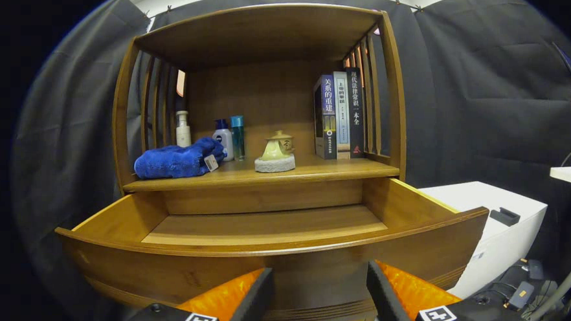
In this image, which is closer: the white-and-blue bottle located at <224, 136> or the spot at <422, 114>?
white-and-blue bottle located at <224, 136>
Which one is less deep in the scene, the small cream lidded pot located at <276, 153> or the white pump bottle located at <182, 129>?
small cream lidded pot
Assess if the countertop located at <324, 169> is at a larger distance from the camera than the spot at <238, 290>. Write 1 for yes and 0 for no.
1
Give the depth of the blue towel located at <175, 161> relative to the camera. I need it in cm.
37.9
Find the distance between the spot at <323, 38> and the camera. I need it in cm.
50.0
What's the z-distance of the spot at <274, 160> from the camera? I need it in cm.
38.4
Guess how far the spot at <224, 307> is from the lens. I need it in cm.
8.0
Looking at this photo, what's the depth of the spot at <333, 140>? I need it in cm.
51.9
